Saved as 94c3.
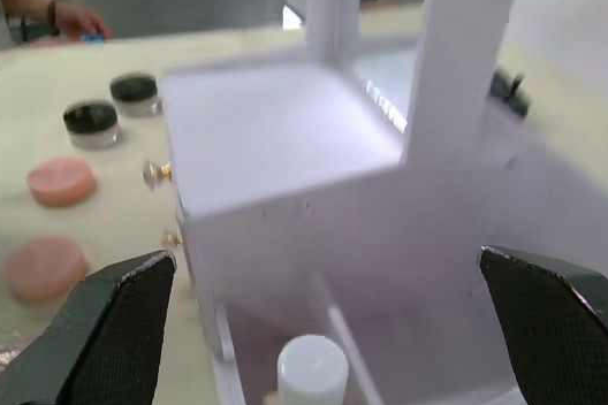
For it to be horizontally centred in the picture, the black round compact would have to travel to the right.
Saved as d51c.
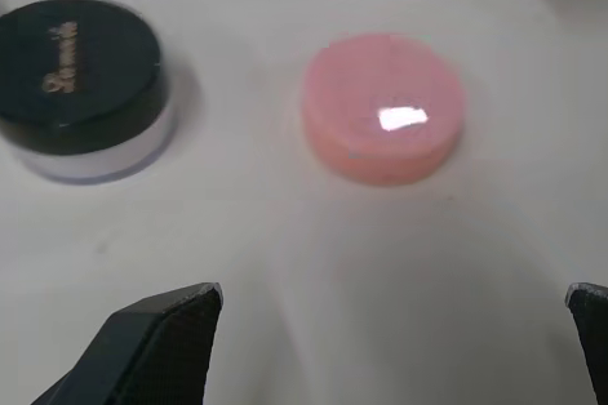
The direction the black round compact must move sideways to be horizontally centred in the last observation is right.
